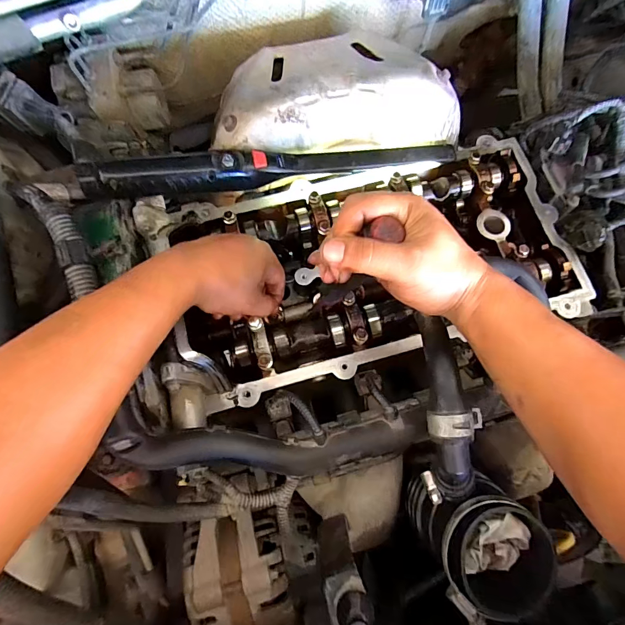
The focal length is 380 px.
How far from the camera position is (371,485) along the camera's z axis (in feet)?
1.16

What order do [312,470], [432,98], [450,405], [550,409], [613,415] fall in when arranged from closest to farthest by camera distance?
[613,415] < [550,409] < [450,405] < [312,470] < [432,98]

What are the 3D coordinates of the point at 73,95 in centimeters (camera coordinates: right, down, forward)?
(-27.2, -24.7, 42.9)

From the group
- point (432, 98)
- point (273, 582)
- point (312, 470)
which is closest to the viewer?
point (312, 470)

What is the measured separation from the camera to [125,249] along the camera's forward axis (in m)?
0.32

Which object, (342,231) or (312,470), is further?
(312,470)

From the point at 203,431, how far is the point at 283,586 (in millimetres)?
189

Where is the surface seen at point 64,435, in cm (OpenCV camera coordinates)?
(-12.8, 6.3, 19.5)

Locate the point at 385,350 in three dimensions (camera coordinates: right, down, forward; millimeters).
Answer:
(72, 38, 377)

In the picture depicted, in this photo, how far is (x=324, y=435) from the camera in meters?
0.31

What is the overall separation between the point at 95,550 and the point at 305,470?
36.3 centimetres

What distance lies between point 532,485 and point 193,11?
1.983ft

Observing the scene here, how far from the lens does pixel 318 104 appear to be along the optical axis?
1.257 ft

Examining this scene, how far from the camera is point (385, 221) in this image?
9.64 inches

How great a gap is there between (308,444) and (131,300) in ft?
0.57

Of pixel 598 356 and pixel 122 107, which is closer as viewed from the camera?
pixel 598 356

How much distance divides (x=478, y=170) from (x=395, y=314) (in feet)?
0.63

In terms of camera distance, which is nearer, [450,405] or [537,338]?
[537,338]

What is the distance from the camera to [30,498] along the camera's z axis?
0.580 ft

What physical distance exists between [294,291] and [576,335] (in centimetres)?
27.6

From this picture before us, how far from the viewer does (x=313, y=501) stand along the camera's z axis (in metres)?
0.38

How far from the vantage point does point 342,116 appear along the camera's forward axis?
15.59 inches

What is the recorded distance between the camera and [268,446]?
0.978 feet
